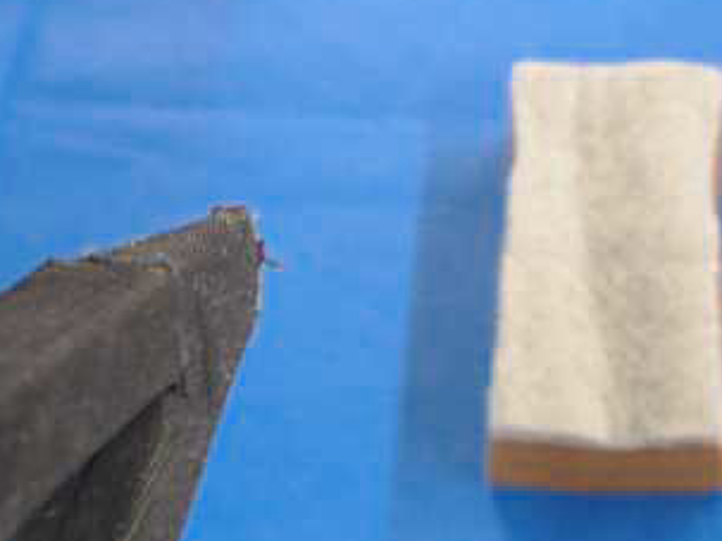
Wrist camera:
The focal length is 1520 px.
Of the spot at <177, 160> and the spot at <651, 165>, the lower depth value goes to the spot at <651, 165>.
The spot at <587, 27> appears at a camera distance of 16.6 in.
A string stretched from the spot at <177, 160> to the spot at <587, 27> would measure 4.7 in.
